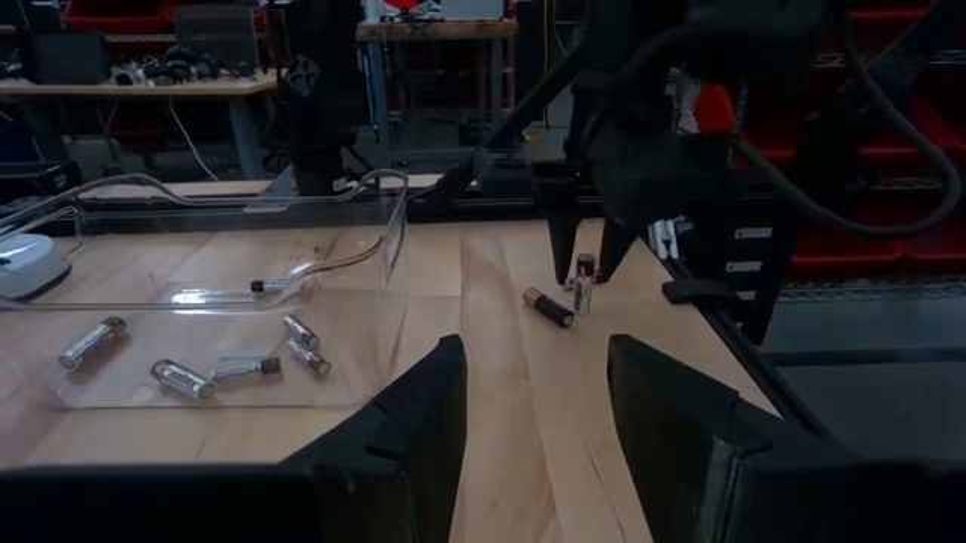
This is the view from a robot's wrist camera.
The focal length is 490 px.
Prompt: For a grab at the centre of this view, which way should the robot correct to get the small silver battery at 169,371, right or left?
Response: left

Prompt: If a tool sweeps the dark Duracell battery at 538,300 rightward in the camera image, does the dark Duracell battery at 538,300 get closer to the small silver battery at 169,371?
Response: no

